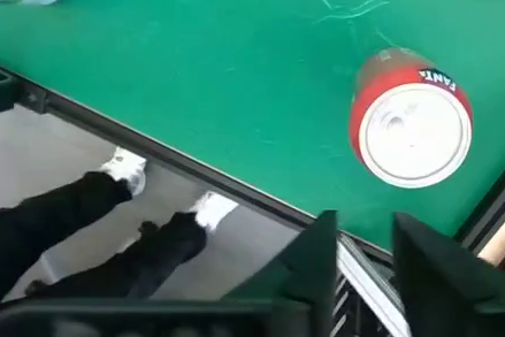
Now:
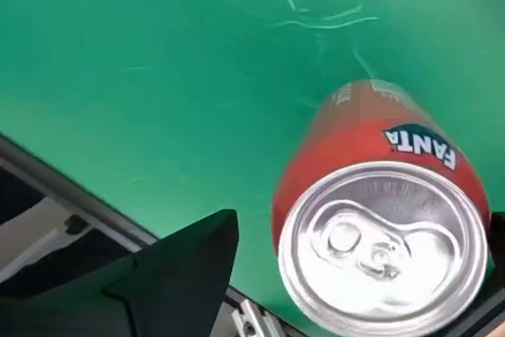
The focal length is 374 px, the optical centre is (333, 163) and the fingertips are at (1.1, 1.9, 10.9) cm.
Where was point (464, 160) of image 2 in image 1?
[458, 86]
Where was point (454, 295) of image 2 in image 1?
[458, 152]
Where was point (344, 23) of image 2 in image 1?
[366, 10]
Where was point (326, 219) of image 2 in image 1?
[385, 120]
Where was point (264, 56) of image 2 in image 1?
[314, 44]
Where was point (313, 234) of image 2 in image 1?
[380, 130]
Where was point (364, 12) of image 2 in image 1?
[377, 0]
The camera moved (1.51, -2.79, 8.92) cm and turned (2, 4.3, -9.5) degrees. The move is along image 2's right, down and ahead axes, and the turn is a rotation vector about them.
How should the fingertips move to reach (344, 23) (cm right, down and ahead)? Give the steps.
Same point in image 1: (366, 10)
Lens distortion: small
Corrected for the turn = (366, 10) rotated by (-2, -4.3, 9.5) degrees = (361, 31)
Disparity in x = 361 - 344 = 17 px
Pixels from centre = 361 - 333 = 28 px
Depth = (focal length * move right - pixels from centre * move ahead) / disparity = (374 * 1.51 - 28 * 8.92) / 17 = (564.74 - 249.76) / 17 = 314.98 / 17 = 18.5 cm
Right of the camera = (x - centre x) * depth / focal length = (344 - 333) * 18.5 / 374 = 0.5 cm
Down from the camera = (y - centre y) * depth / focal length = (23 - 163) * 18.5 / 374 = -6.9 cm
From the fingertips = (right, down, depth) - fingertips = (0.5, -6.9, 18.5) - (1.1, 1.9, 10.9) = (-0.6, -8.8, 7.6) cm
Would closing now pinch that exact spot? no
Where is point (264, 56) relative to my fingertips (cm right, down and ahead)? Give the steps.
Same point in image 1: (314, 44)
Lens distortion: small
Corrected for the turn = (314, 44) rotated by (-2, -4.3, 9.5) degrees = (305, 54)
Disparity in x = 305 - 264 = 41 px
Pixels from centre = 305 - 333 = -28 px
Depth = (focal length * move right - pixels from centre * move ahead) / disparity = (374 * 1.51 - (-28) * 8.92) / 41 = (564.74 - (-249.76)) / 41 = 814.5 / 41 = 19.9 cm
Right of the camera = (x - centre x) * depth / focal length = (264 - 333) * 19.9 / 374 = -3.7 cm
Down from the camera = (y - centre y) * depth / focal length = (56 - 163) * 19.9 / 374 = -5.7 cm
From the fingertips = (right, down, depth) - fingertips = (-3.7, -5.7, 19.9) - (1.1, 1.9, 10.9) = (-4.8, -7.6, 9.0) cm
Would closing now pinch that exact spot? no
